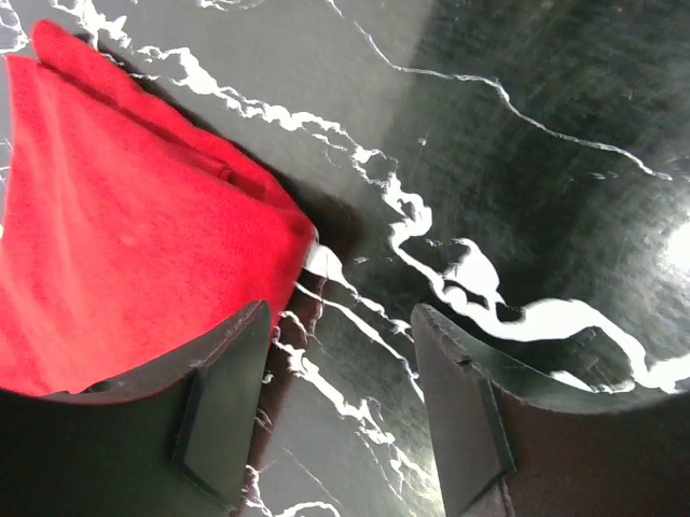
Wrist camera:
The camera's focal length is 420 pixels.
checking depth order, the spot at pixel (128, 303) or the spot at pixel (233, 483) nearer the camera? the spot at pixel (233, 483)
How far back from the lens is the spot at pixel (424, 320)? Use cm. approx. 13.4 cm
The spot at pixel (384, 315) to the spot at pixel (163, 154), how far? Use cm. approx. 10.7 cm
